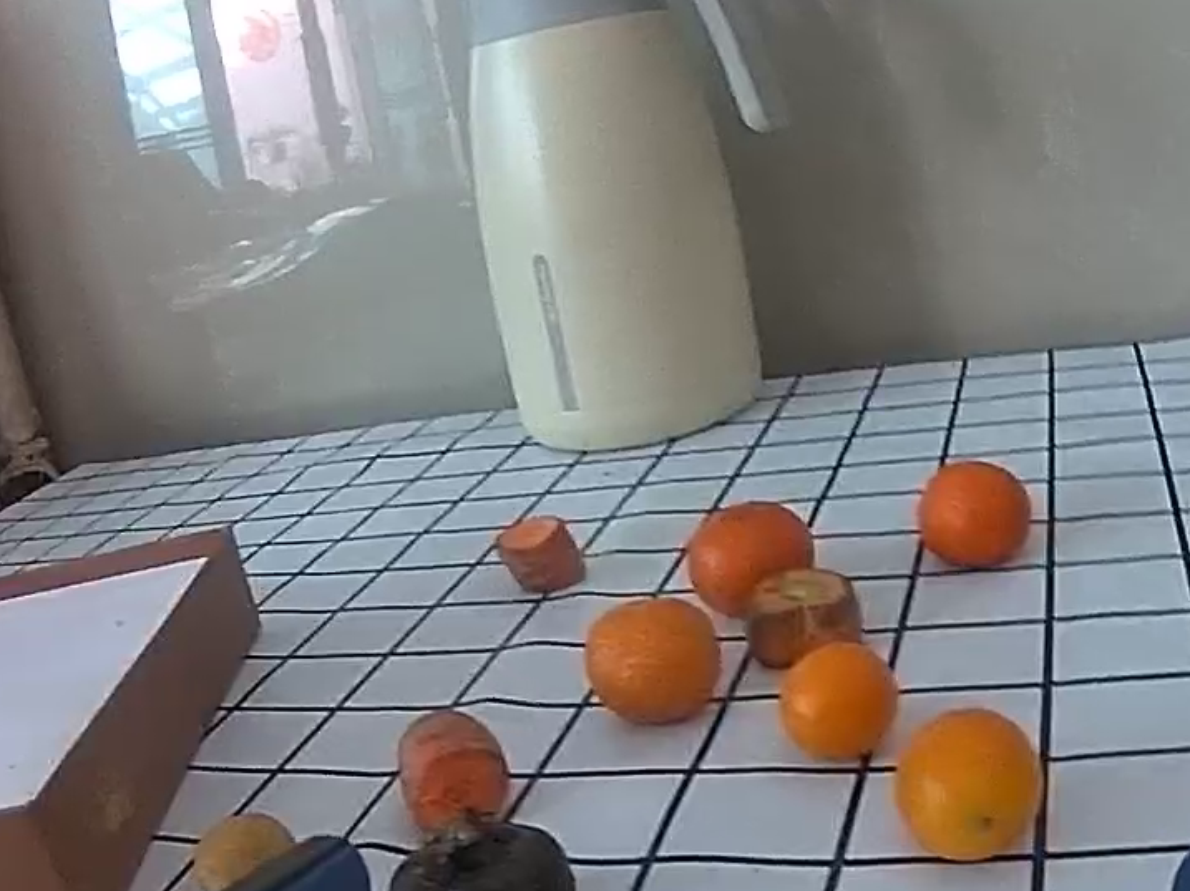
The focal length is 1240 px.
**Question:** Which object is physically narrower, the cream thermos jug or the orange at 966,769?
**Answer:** the orange

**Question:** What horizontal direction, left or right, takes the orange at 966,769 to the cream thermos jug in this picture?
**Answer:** left

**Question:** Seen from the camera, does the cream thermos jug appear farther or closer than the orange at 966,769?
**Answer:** farther

